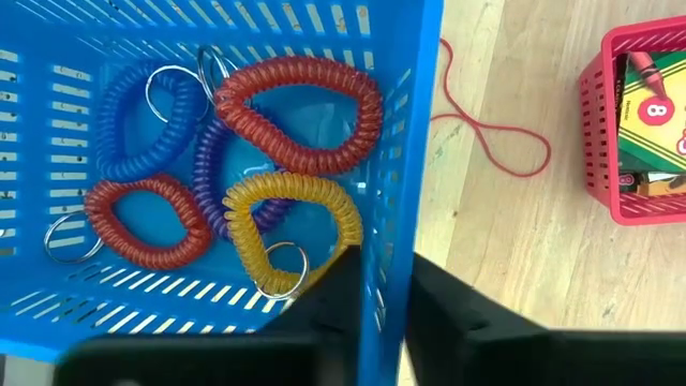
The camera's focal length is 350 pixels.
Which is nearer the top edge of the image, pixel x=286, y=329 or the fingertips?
the fingertips
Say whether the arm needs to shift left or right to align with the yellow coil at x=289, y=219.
left
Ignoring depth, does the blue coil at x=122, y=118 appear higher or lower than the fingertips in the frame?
higher
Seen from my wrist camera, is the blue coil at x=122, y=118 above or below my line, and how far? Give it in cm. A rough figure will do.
up: 3
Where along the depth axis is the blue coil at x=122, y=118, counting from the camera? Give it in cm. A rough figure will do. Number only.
21
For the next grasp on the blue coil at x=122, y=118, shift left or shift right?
left
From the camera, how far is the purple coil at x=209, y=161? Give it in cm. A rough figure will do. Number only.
20
